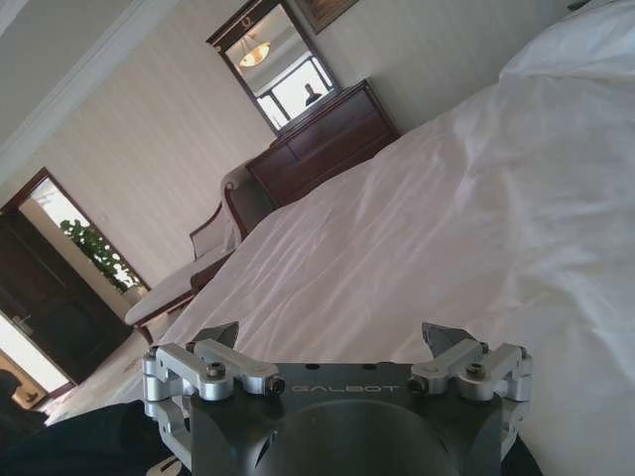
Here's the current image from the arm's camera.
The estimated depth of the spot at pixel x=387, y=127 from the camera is 280 cm.
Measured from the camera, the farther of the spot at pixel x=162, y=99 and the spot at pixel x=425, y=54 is the spot at pixel x=162, y=99.
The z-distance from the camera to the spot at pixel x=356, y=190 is 111 cm.
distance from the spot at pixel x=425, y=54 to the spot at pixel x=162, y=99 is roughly 228 cm
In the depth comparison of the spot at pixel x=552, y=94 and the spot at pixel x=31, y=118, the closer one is the spot at pixel x=552, y=94.
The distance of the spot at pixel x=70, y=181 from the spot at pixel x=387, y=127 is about 327 cm.
